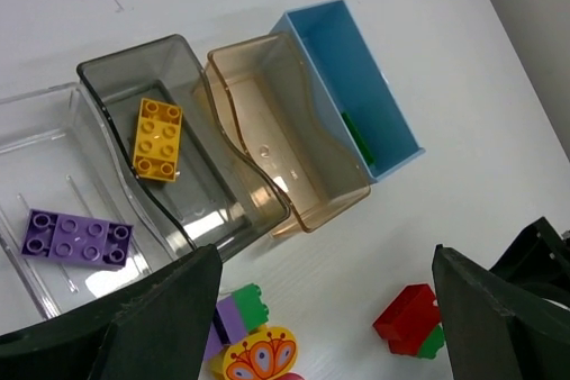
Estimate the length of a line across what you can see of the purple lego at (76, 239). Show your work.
Actual span ~ 3.2 cm
Opposite edges: (72, 264), (80, 217)
Span in pixels = sqrt((80 - 72)**2 + (264 - 217)**2) = 48 px
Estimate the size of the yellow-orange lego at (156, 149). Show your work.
Actual span ~ 6.3 cm
Opposite edges: (153, 179), (162, 102)
Span in pixels = sqrt((162 - 153)**2 + (179 - 102)**2) = 78 px
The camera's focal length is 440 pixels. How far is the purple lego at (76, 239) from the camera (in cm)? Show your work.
Depth = focal length * actual span / span in pixels = 440 * 3.2 / 48 = 29.3 cm
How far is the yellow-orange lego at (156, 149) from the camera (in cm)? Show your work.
Depth = focal length * actual span / span in pixels = 440 * 6.3 / 78 = 35.5 cm
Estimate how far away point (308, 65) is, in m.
0.38
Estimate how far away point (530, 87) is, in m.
0.71
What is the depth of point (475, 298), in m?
0.10
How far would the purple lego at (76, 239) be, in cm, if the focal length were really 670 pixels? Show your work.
Depth = focal length * actual span / span in pixels = 670 * 3.2 / 48 = 44.7 cm
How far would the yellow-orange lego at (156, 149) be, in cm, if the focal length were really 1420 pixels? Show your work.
Depth = focal length * actual span / span in pixels = 1420 * 6.3 / 78 = 114.7 cm
